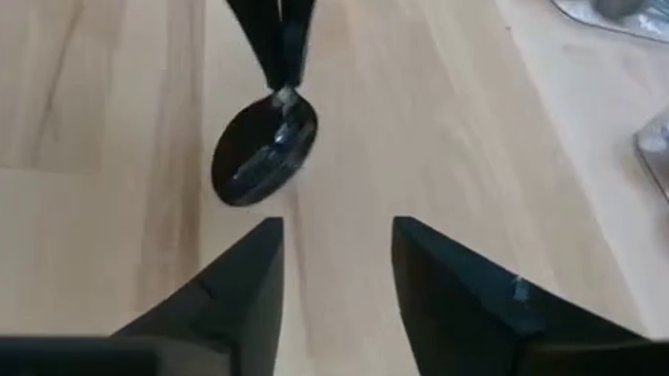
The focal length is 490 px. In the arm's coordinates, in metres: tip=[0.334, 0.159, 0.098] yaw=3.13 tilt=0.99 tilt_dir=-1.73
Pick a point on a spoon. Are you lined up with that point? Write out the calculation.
Spoon: at (267, 138)
Spot straight below the gripper: (254, 350)
Offset right in the picture ~ -0.006 m, after correcting for the viewing angle (in raw pixels, the point is right of the landing spot)
Offset up in the picture ~ 0.066 m
Picture right, in the arm's axes = (cos(yaw), sin(yaw)) = (cos(3.13), sin(3.13)) = (-1.000, 0.012)
Picture up, in the arm's axes = (-sin(yaw), cos(yaw)) = (-0.012, -1.000)
Move = offset right * picture right + offset up * picture up = -0.006 * (-1.000, 0.012) + 0.066 * (-0.012, -1.000) = (0.005, -0.066) m
Goal = tip + move = (0.334, 0.159) + (0.005, -0.066) = (0.339, 0.093) m
Distance to move = sqrt(0.005**2 + (-0.066)**2) = 0.066 m
Lined up (within 0.02 m)? 0.066 >= 0.02, so no
